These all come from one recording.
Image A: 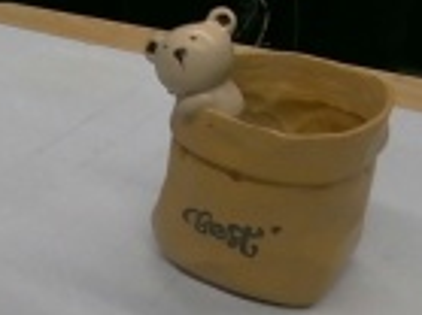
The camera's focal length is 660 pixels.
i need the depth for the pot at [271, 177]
The camera is 9.2 inches from the pot at [271, 177].
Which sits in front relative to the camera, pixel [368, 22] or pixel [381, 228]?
That would be pixel [381, 228].
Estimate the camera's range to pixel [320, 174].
9.2 inches.
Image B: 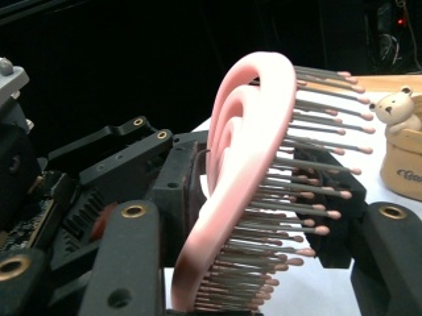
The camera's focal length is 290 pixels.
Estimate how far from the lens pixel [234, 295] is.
I'd estimate 3.4 inches.
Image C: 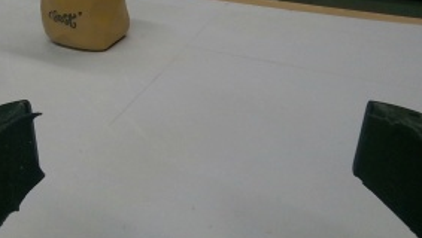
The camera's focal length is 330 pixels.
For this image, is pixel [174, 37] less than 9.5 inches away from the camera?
No.
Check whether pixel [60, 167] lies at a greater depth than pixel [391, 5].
No.
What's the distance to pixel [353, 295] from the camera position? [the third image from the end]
Estimated at 10.8 inches.
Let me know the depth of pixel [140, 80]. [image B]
Estimated at 48.4 inches.
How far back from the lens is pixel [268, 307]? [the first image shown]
I'd say 10.4 inches.
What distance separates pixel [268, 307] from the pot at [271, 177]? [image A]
Around 2.4 inches, point to point.
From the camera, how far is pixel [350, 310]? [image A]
It's 10.5 inches away.
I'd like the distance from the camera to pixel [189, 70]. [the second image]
I'd say 53.7 inches.
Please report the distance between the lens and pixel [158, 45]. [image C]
Looks like 12.4 inches.
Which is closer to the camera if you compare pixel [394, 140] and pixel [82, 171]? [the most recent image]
Pixel [394, 140] is closer.
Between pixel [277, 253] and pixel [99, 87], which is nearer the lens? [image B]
Pixel [277, 253] is closer to the camera.
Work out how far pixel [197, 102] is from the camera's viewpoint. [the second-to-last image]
About 56.4 inches from the camera.
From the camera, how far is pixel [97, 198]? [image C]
6.5 inches.
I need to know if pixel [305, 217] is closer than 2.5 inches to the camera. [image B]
No.
